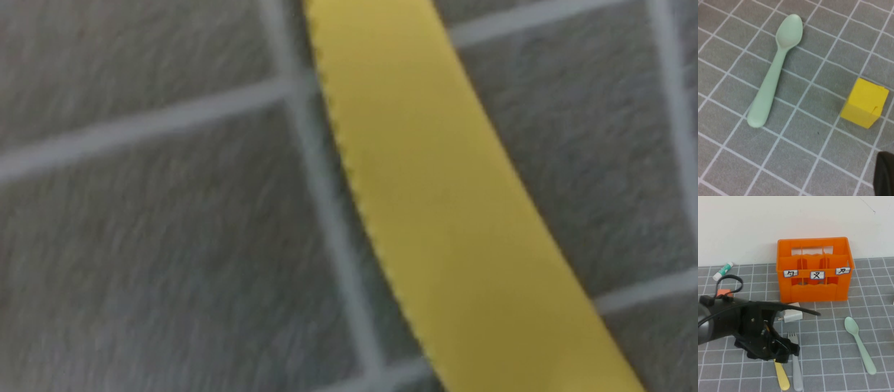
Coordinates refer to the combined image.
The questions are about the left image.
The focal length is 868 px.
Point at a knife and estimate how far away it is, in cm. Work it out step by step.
Position in the image: (486, 278)
Opposite edges: (432, 365), (577, 279)
Apparent size = sqrt((577 - 432)^2 + (365 - 279)^2) = 169 px
Physical size: about 2.2 cm
Distance from the camera = focal length * physical size / apparent size = 868 * 2.2 / 169 = 11.3 cm
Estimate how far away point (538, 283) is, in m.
0.11
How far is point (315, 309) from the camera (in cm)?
11.0
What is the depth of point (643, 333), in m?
0.12
